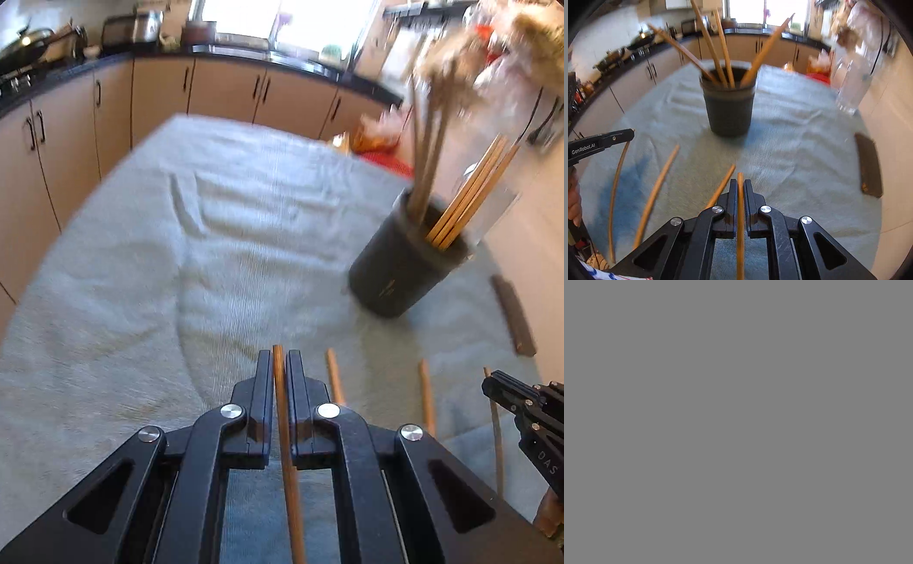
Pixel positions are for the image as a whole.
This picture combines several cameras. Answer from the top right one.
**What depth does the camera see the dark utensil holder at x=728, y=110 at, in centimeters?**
17.4 cm.

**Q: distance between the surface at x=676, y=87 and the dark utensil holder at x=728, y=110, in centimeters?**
26.9 cm.

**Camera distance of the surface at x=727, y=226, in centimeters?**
6.7 cm.

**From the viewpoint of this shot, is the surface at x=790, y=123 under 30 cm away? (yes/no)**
Yes.

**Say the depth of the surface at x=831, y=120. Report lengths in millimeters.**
258 mm.

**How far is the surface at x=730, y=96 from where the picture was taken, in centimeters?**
15.3 cm.

